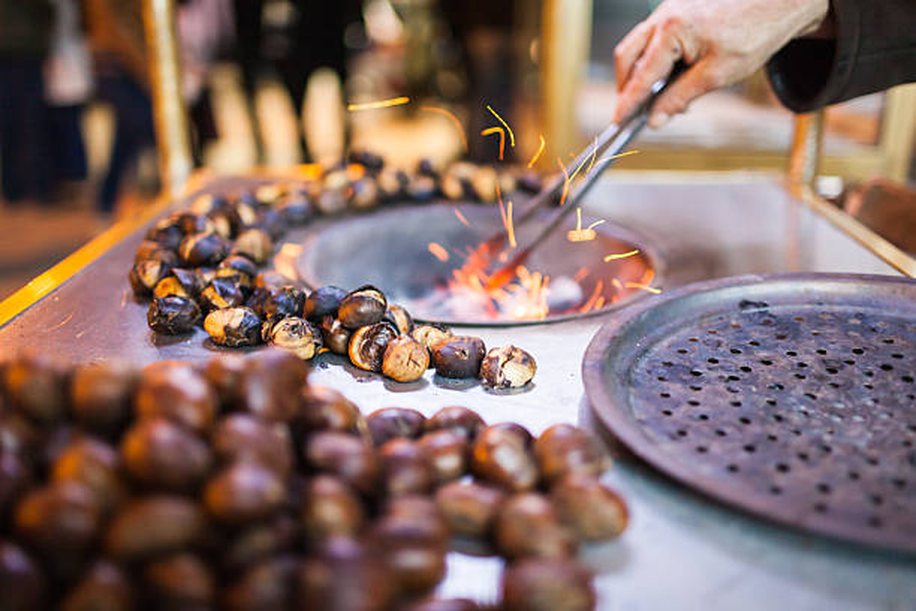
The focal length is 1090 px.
Quick one: depth of the circular fire pan @ (x=458, y=234) in mm? Use a full sentence.

From where the picture was taken, the circular fire pan @ (x=458, y=234) is about 844 mm away.

What's the depth to the chestnut with cut shell @ (x=294, y=336) in mm? Use a full sentence.

The chestnut with cut shell @ (x=294, y=336) is at a depth of 583 mm.

Camera-to-metal tongs @ (x=548, y=190) range in mm? Use a full sentence.

In this image, the depth of the metal tongs @ (x=548, y=190) is roughly 741 mm.

what depth is the roasted chestnut @ (x=154, y=527) at
I need it in mm. Use a full sentence.

In camera coordinates, the roasted chestnut @ (x=154, y=527) has a depth of 419 mm.

I'm checking: the spot at (x=249, y=484) further than 600 mm from the camera? Answer yes or no.

No

How far off is the spot at (x=692, y=385) from whoever took this picture in mm? Use a full sentence.

The spot at (x=692, y=385) appears at a camera distance of 552 mm.

Quick check: how far is the metal tongs @ (x=548, y=190) from the roasted chestnut @ (x=154, y=527) in mm? Use a full sentence.

The vector from the metal tongs @ (x=548, y=190) to the roasted chestnut @ (x=154, y=527) has a length of 403 mm.

